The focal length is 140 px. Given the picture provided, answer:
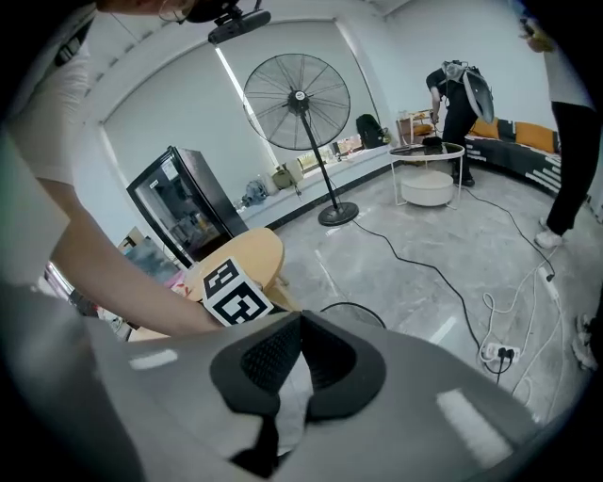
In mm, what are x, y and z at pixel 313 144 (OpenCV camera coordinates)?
(81, -777, 995)

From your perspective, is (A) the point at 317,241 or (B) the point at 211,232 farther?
(A) the point at 317,241

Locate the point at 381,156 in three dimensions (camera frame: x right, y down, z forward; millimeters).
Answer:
(1058, -1170, 1624)

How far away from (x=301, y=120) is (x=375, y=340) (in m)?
1.274

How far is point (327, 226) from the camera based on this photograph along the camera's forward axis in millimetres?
1282

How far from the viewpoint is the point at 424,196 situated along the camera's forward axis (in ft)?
2.738

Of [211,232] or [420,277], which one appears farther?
[211,232]

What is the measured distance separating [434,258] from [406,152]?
29.14 inches

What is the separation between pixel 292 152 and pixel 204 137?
99.8cm

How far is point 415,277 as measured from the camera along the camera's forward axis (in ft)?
1.980

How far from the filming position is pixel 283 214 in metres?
1.614

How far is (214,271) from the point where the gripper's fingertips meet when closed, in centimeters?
14.5

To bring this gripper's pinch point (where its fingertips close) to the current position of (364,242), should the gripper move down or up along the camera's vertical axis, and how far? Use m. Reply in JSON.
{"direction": "up", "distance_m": 0.057}

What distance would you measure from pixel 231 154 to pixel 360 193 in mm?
1522

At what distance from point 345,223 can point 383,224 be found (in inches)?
12.72

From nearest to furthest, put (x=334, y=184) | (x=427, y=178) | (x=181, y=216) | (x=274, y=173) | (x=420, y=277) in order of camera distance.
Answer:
(x=420, y=277) → (x=181, y=216) → (x=427, y=178) → (x=274, y=173) → (x=334, y=184)

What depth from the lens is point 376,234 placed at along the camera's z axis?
3.111 feet

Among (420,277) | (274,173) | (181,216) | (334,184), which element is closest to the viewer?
(420,277)

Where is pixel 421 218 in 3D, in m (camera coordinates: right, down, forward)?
(0.865, -0.176, 0.861)

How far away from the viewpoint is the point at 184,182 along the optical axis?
0.601 metres

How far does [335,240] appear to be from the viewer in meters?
1.085

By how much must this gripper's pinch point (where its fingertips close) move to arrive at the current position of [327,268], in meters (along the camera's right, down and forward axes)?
(0.164, 0.113, 0.794)

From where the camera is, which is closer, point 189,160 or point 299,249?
point 189,160

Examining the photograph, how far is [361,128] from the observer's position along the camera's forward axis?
60.05 inches

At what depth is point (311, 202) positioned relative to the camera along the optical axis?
165.5 centimetres

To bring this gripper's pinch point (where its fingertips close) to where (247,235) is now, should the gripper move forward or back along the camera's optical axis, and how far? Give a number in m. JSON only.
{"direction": "forward", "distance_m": 0.551}

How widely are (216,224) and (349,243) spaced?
0.883 m
